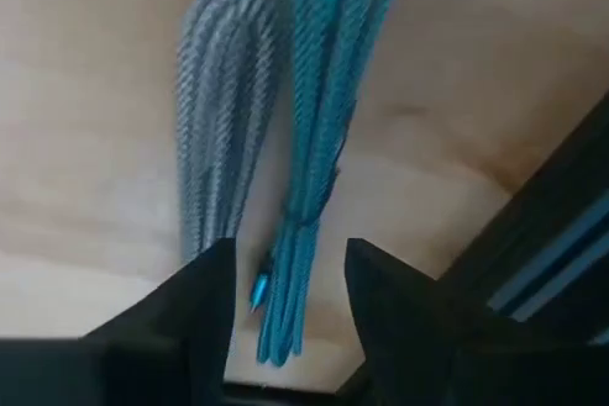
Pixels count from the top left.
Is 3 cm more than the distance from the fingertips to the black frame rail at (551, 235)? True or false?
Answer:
false
